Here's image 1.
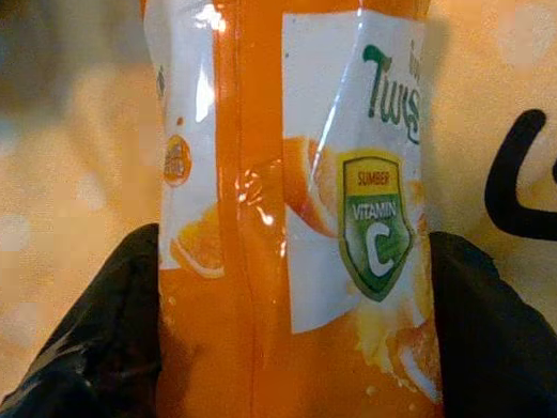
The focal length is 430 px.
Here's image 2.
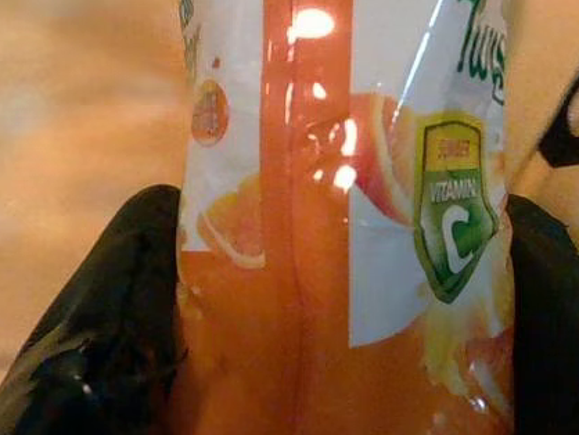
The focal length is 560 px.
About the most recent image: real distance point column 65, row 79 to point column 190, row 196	5.2 cm
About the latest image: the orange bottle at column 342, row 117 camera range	6.4 cm
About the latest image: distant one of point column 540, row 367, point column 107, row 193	point column 107, row 193
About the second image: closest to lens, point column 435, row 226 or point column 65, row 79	point column 435, row 226
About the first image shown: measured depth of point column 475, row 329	6.9 cm
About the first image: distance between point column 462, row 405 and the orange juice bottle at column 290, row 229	4.1 cm
